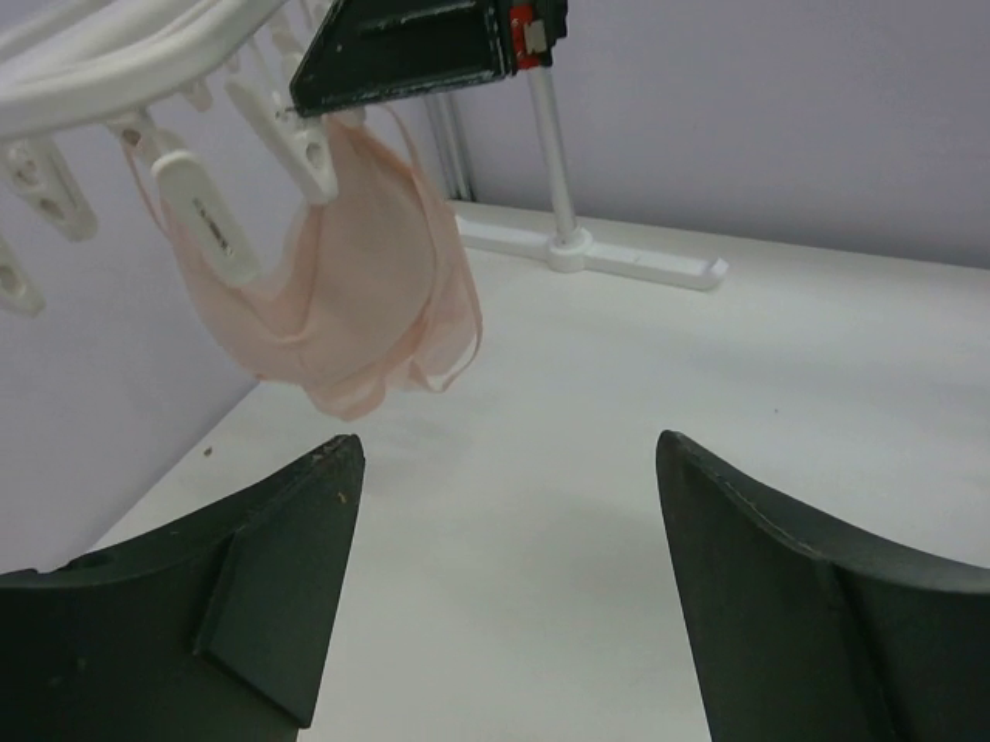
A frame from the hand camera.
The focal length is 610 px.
TCP advance needed to reach the small white clip at x=16, y=279: 3.8 inches
the small white clip at x=16, y=279 lateral side vs the fingertips: left
